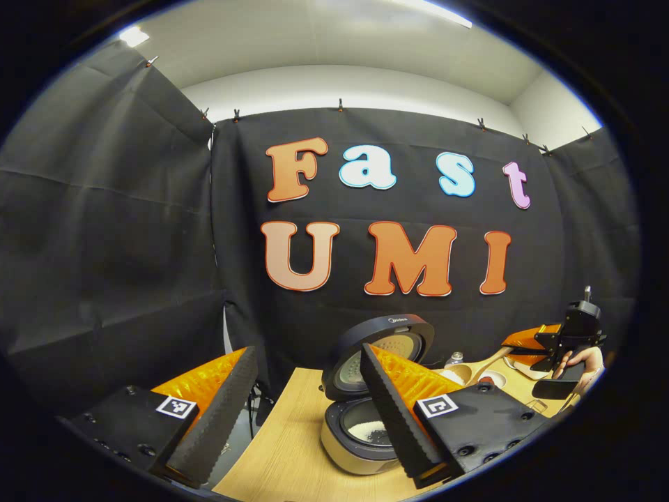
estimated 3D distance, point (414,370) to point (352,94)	1279 millimeters.
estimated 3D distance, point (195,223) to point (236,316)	522 millimeters.
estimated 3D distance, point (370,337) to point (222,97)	1479 millimeters.
